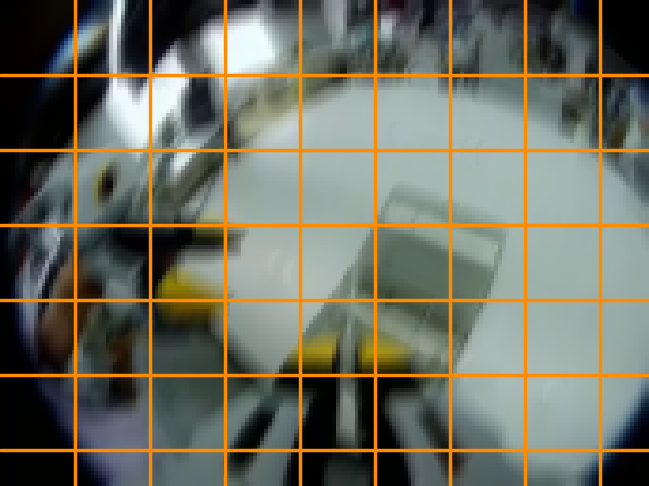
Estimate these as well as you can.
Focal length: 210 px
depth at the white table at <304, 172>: 48.2 cm
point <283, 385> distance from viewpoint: 6.2 cm
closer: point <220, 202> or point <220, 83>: point <220, 202>
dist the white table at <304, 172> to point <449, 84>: 202.1 cm
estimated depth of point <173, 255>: 15.7 cm
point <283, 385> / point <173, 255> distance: 17.3 cm
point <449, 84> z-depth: 141.1 cm
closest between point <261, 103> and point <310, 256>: point <310, 256>
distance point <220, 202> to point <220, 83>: 450.7 cm
